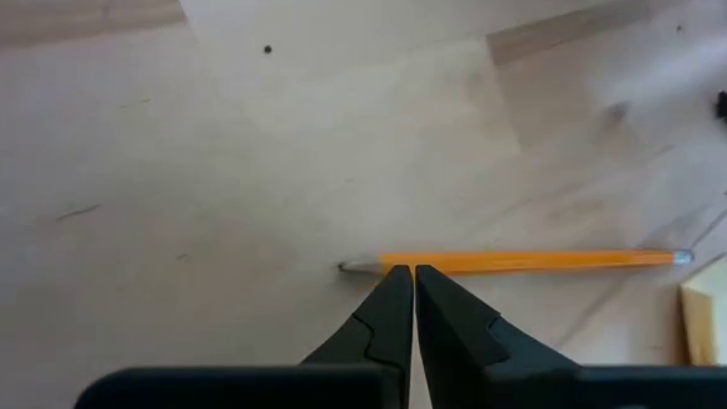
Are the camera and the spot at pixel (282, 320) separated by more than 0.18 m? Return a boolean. False
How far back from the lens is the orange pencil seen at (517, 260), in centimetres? Roughly 14.3 cm.
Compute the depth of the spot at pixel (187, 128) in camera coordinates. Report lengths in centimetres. Roughly 9.8 cm.
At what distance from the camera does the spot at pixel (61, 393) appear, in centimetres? Roughly 8.3 cm.
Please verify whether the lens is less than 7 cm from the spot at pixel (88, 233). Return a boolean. False
